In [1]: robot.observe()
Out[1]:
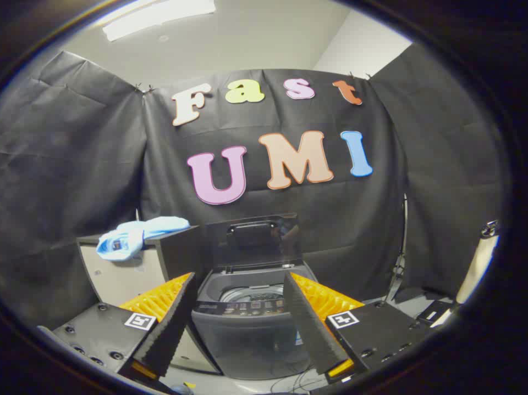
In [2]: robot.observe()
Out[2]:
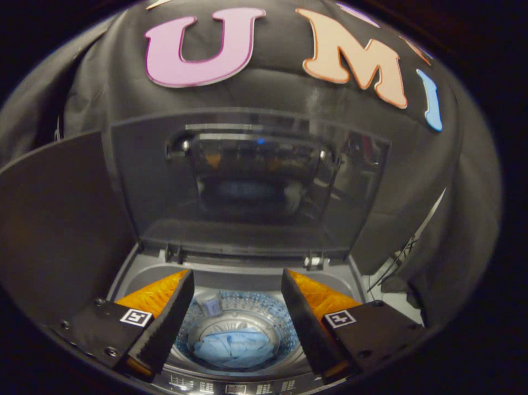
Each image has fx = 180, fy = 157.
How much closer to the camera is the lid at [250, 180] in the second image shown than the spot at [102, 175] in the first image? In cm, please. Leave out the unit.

32.7

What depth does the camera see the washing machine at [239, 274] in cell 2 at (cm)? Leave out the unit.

23.8

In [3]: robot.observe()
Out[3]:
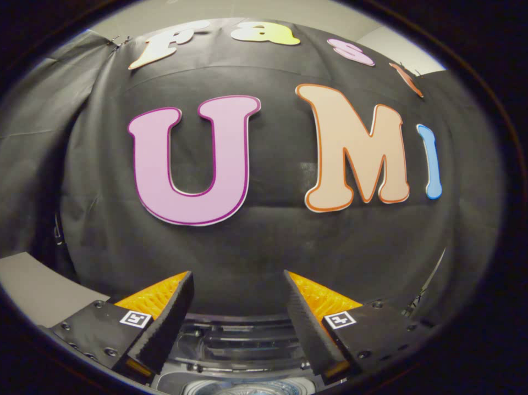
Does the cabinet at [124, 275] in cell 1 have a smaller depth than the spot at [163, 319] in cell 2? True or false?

false

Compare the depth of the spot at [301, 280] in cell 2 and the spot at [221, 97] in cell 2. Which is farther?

spot at [221, 97] in cell 2

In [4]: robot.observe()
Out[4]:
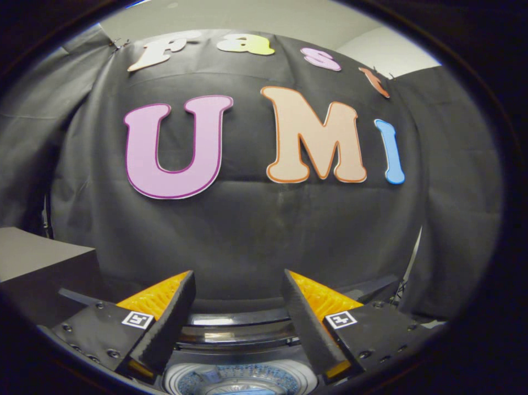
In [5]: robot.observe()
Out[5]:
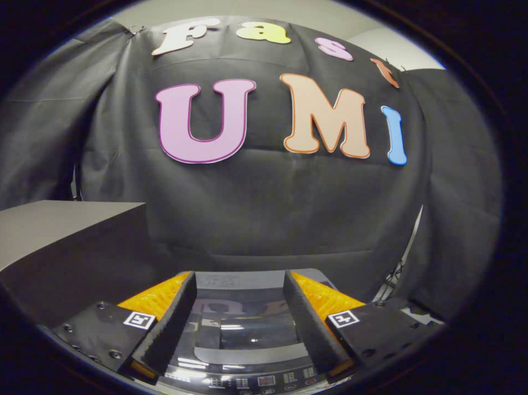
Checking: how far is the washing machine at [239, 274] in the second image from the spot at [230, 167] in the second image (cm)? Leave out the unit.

17.2

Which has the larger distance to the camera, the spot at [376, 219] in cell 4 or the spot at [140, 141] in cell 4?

spot at [376, 219] in cell 4

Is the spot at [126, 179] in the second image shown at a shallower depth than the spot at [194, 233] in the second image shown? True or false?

true

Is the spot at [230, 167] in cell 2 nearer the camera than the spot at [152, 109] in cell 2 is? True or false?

true

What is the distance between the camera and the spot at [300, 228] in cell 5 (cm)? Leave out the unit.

49.6

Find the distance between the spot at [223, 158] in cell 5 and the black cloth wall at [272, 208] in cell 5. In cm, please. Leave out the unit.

19.6

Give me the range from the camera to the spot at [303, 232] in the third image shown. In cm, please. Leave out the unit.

33.0

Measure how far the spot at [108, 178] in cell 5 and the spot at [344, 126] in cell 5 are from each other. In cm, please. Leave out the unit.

71.4

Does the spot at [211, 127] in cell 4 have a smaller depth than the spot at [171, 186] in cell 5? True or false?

true

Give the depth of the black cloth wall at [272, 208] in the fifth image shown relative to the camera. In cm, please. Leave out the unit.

47.2

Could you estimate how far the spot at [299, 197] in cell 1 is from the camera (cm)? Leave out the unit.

81.7

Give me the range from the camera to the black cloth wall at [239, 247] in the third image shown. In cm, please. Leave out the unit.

32.6

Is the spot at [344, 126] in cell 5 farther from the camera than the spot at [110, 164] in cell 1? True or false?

false

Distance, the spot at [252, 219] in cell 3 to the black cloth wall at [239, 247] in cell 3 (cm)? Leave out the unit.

6.5

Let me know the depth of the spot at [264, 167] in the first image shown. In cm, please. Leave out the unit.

80.9

